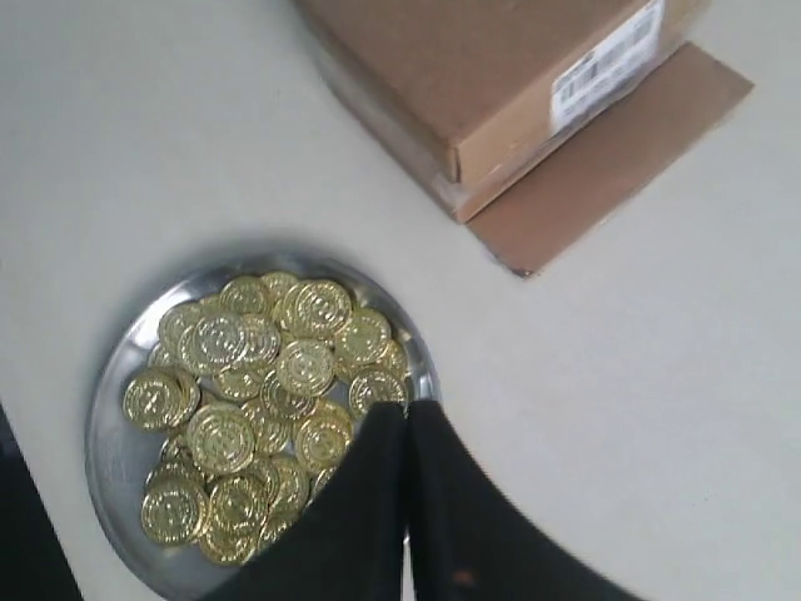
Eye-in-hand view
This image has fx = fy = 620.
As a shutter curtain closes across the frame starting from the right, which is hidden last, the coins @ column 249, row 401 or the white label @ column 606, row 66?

the coins

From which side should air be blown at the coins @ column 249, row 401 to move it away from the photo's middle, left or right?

right

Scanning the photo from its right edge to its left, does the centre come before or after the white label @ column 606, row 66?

after

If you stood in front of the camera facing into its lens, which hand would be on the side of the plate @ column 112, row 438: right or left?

right

